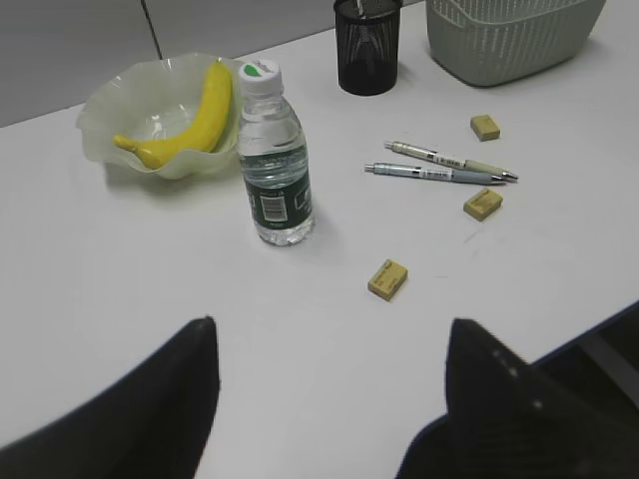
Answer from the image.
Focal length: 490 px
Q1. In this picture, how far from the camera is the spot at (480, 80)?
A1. roughly 61.2cm

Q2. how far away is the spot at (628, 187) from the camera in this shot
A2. roughly 49.0cm

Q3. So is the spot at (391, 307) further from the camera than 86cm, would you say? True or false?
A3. false

